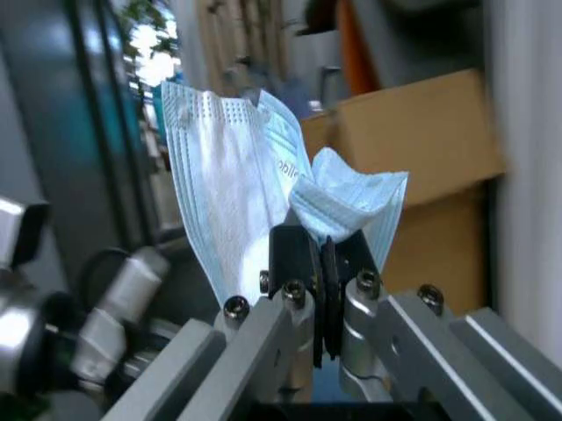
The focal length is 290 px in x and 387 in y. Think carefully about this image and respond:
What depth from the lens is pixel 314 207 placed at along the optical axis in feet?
0.394

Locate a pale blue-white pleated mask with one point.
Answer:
(237, 184)

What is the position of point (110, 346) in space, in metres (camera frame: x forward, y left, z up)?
(0.225, 0.134, -0.079)

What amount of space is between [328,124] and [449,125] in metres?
0.238

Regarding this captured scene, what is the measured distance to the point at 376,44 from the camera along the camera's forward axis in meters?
0.846

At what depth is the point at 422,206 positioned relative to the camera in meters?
0.590

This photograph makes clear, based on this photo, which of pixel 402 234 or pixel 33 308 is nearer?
pixel 33 308

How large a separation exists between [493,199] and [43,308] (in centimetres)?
77.8

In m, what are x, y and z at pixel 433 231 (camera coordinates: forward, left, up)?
(0.605, -0.331, -0.029)

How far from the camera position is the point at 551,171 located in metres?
0.482

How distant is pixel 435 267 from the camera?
0.616 metres

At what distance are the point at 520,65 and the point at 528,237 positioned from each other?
0.242 m

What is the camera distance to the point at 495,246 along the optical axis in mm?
635

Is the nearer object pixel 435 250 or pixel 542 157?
pixel 542 157

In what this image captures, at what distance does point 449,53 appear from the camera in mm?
881

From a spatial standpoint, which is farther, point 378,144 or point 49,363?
point 378,144

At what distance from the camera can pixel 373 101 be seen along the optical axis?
20.97 inches

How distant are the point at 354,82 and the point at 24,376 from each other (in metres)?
1.060
